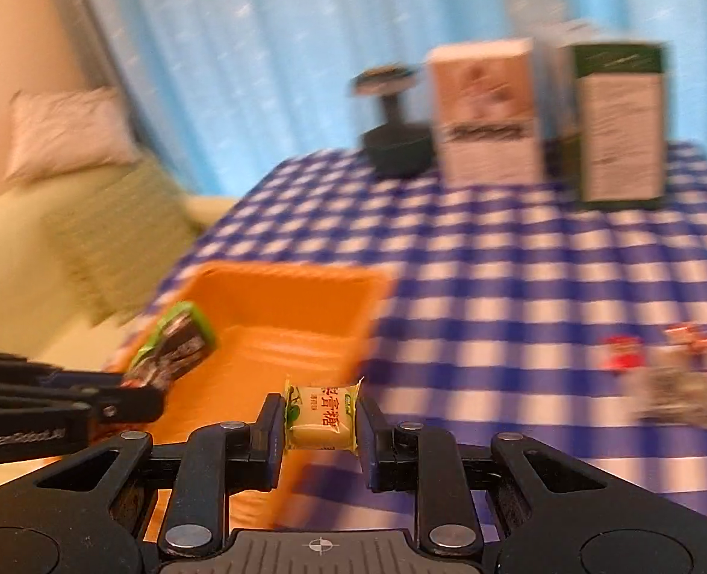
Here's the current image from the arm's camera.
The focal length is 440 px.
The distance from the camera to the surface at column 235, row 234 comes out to 65.1 cm.
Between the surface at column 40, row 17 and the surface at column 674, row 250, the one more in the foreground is the surface at column 674, row 250.
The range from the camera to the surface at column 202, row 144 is 134.8 cm.
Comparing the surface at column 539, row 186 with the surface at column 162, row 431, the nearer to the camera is the surface at column 162, row 431.
